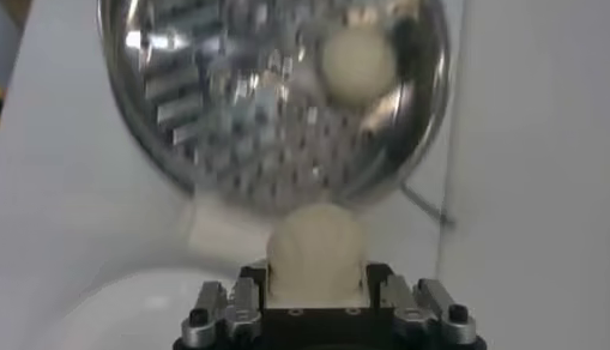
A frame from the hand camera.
the spot at pixel (382, 131) depth value:
39.2 cm
closer: the spot at pixel (266, 14) or the spot at pixel (68, 25):
the spot at pixel (266, 14)
camera proximity the spot at pixel (146, 85) vs the spot at pixel (426, 169):
the spot at pixel (146, 85)
Euclidean distance the spot at pixel (68, 25) to the spot at pixel (83, 116):
10.9 cm
camera depth of the spot at pixel (83, 116):
44.9 cm
range to the spot at pixel (54, 348):
40.4 cm
3D distance between the spot at pixel (146, 85) and the spot at pixel (266, 14):
13.5 cm
